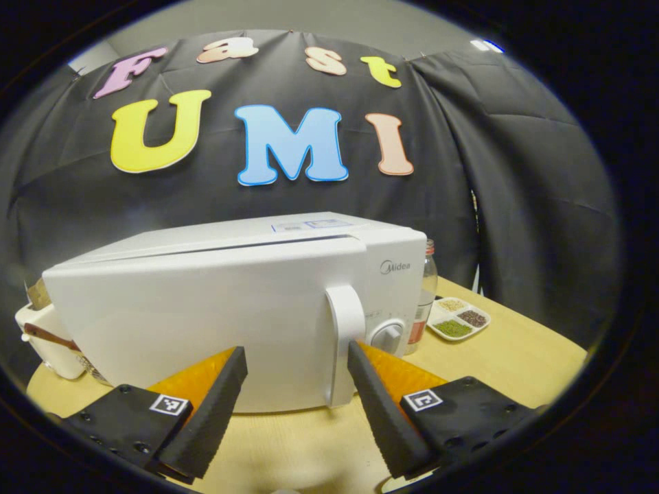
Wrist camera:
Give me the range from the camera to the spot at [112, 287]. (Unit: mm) Depth: 111 millimeters.
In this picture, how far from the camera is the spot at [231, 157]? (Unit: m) 0.55 meters, roughly.
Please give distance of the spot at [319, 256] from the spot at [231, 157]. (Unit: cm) Roughly 56 centimeters.
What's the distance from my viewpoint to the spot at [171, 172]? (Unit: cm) Somewhere near 47 centimeters.
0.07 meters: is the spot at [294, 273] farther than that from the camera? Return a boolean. True
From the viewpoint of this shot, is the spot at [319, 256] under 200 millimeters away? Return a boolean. True
